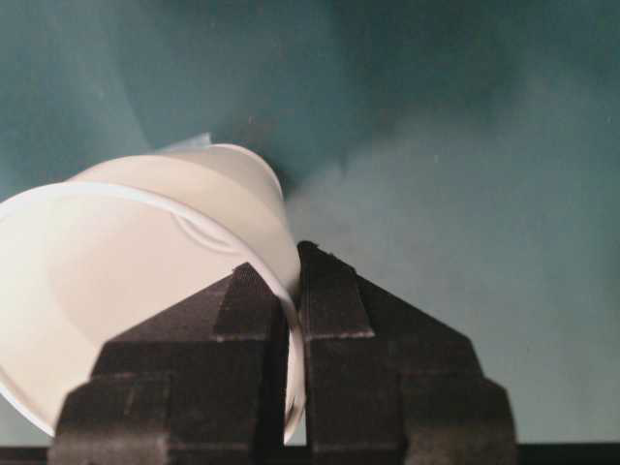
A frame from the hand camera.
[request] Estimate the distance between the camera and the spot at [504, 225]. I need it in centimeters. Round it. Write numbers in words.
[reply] nineteen centimetres
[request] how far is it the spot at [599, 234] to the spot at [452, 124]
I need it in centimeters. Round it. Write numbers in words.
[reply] six centimetres
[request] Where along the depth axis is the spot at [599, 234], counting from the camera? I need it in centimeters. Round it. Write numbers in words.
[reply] nineteen centimetres
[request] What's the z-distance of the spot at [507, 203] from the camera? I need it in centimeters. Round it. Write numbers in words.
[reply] nineteen centimetres
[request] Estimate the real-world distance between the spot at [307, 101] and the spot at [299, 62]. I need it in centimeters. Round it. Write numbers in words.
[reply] one centimetre
